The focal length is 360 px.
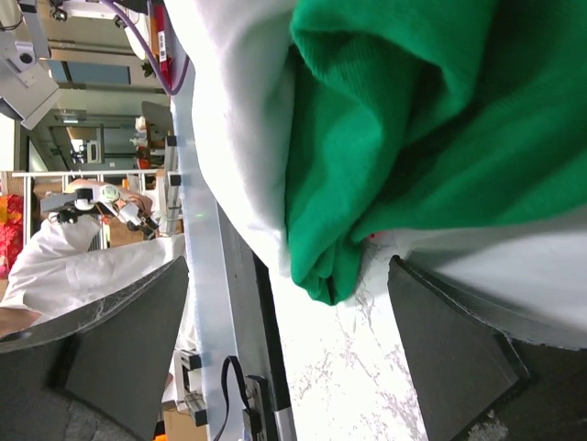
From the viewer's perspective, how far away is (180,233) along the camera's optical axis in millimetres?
1249

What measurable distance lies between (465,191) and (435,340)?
4.4cm

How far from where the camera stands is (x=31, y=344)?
0.225 ft

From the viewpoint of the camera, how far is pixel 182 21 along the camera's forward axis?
101 mm

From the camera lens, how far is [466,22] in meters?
0.058

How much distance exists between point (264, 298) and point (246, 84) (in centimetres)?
26.6

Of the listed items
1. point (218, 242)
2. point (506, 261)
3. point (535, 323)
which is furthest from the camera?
point (218, 242)

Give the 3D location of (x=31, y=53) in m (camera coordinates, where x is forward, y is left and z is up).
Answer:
(0.841, 0.616, 0.397)

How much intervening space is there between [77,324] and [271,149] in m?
0.075

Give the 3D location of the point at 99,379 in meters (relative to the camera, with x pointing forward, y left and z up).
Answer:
(0.083, 0.045, -0.037)

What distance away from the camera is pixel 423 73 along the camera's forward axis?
0.073 m

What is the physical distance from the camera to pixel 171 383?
0.996m

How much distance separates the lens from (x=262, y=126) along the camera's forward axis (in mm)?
115

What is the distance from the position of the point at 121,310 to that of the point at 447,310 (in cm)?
8.7

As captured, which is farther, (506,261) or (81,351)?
(506,261)

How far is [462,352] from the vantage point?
0.087 m

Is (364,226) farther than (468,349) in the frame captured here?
Yes

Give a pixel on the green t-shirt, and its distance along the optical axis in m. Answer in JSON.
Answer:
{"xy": [404, 119], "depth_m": 0.077}
